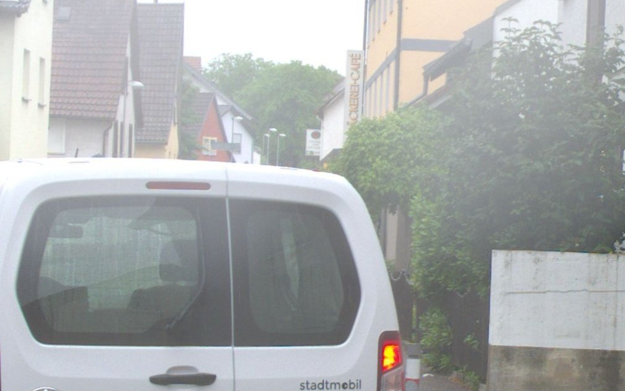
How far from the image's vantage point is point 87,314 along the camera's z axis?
7.48m

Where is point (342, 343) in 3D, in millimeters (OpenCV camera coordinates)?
(108, 533, 7703)

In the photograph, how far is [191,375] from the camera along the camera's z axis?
7479 mm

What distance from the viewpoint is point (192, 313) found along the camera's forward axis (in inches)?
296

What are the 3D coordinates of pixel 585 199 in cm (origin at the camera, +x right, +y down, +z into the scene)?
(243, 3, 1888)

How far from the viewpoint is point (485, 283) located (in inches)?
843

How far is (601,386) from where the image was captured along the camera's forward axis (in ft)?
60.8

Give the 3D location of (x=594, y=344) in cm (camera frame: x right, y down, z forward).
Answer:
(248, 130, 1857)

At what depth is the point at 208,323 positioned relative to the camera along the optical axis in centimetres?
750

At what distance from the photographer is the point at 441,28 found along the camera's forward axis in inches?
2096

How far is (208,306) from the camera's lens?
7529mm

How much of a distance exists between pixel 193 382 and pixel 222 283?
374mm

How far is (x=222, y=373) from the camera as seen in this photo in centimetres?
752
